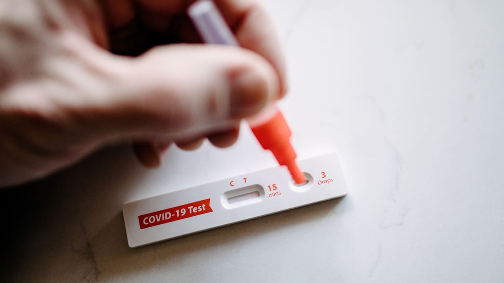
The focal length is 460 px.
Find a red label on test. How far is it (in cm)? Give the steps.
Location: (175, 213)
Opposite edges: (138, 222), (210, 205)
Size in pixels = √((210 - 138)² + (222 - 205)²) = 74 px
Physical size ≈ 2.4 cm
Depth = focal length · physical size / size in pixels = 460 · 2.4 / 74 = 14.9 cm
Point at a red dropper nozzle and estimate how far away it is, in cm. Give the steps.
Location: (279, 144)
Opposite edges: (266, 121), (302, 183)
Size in pixels = √((302 - 266)² + (183 - 121)²) = 72 px
Physical size ≈ 1.9 cm
Depth = focal length · physical size / size in pixels = 460 · 1.9 / 72 = 12.1 cm
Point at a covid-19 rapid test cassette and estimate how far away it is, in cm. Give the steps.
Location: (231, 201)
Opposite edges: (125, 225), (341, 174)
Size in pixels = √((341 - 125)² + (225 - 174)²) = 222 px
Physical size ≈ 7.2 cm
Depth = focal length · physical size / size in pixels = 460 · 7.2 / 222 = 14.9 cm
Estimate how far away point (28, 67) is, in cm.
8.7
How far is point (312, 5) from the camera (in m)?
0.161
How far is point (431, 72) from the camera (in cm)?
15.9
